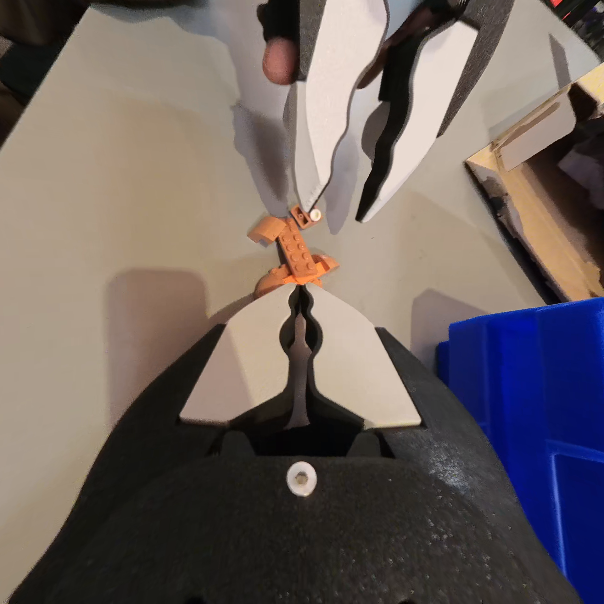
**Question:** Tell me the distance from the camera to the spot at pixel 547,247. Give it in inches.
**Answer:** about 11.5 inches

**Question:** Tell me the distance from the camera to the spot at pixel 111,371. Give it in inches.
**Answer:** about 4.9 inches

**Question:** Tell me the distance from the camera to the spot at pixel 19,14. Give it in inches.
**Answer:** about 6.9 inches

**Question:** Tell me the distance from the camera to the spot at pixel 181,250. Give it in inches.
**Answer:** about 5.9 inches

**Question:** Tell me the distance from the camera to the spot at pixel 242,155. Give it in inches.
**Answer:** about 7.0 inches

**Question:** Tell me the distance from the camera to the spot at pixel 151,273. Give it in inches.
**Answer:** about 5.5 inches

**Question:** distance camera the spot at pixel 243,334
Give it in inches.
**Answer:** about 3.6 inches

